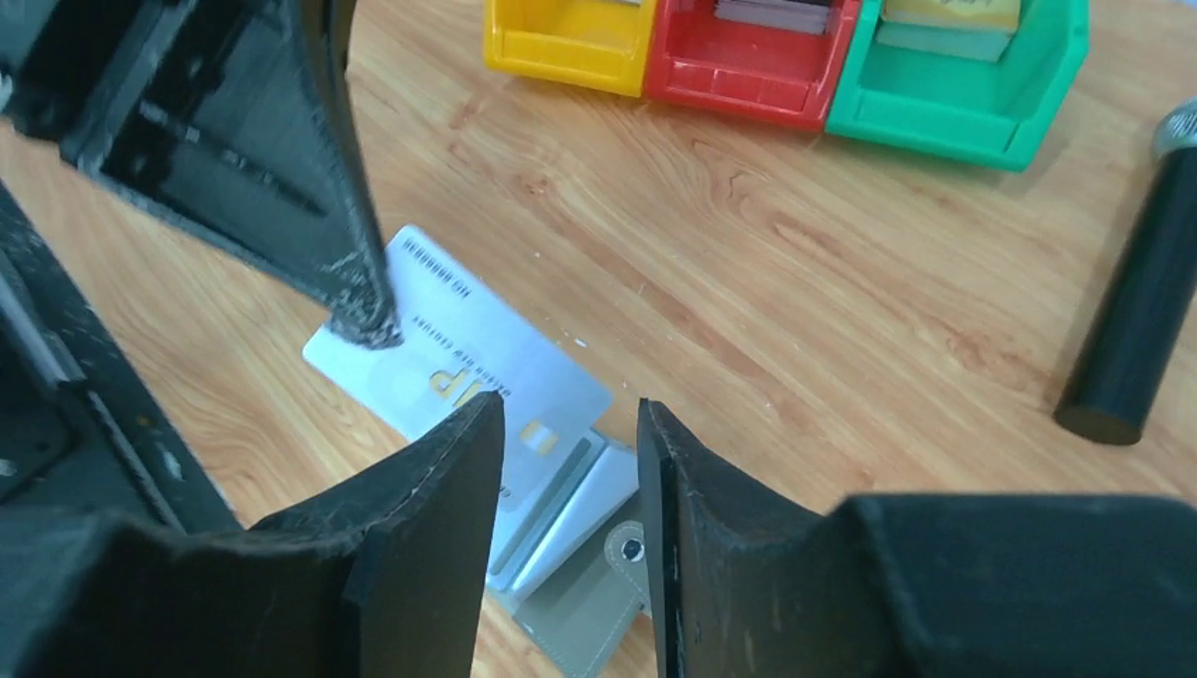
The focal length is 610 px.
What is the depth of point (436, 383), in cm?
19.0
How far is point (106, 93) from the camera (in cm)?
15.0
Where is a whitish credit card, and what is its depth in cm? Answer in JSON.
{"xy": [472, 349], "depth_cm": 19.0}
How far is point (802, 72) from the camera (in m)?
0.437
